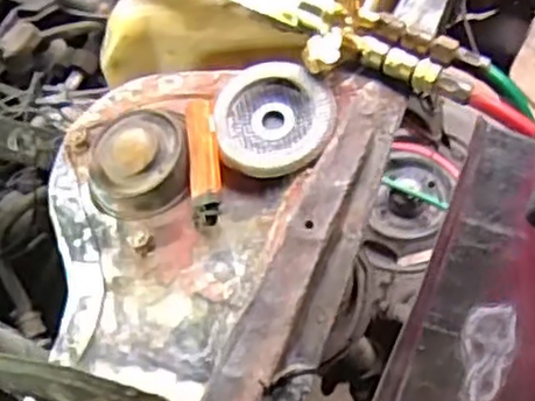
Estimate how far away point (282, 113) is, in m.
0.51
